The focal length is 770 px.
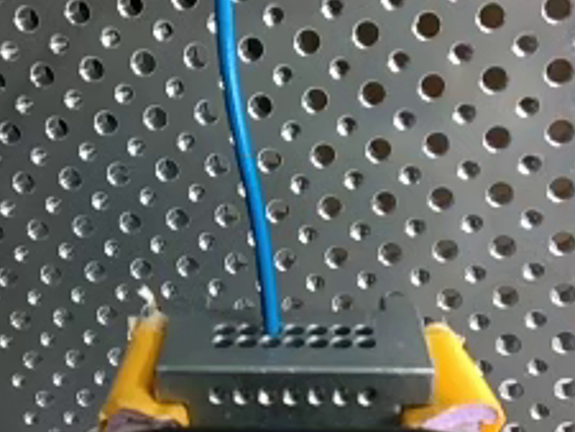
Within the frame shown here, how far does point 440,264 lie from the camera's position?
0.930 ft

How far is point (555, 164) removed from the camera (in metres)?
0.26

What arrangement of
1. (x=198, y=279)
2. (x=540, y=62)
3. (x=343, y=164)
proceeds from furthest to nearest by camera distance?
(x=198, y=279)
(x=343, y=164)
(x=540, y=62)

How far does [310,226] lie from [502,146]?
74 mm

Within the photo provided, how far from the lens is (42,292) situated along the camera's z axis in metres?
0.32

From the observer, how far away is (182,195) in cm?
29.2

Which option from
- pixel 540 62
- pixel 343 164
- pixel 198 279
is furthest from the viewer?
pixel 198 279

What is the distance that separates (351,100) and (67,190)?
117 mm

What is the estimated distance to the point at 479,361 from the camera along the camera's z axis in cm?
29.6

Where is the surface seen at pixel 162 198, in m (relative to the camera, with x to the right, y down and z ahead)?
(-0.048, -0.007, 0.295)

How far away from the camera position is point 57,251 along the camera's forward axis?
0.31m

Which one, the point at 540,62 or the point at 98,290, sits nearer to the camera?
the point at 540,62

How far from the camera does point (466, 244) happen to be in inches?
10.97

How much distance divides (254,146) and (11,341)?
0.482 feet

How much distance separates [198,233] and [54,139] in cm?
6.5

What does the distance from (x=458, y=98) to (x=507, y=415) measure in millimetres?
128

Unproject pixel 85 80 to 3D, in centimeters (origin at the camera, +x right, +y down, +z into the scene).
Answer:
(-7.4, -4.9, 28.3)

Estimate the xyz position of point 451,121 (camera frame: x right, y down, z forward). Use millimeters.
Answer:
(56, -32, 264)

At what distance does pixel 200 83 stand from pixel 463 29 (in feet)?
0.30

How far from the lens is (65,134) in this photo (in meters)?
0.30

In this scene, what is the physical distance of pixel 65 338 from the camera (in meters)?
0.33

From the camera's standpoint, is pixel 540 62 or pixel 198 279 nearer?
pixel 540 62
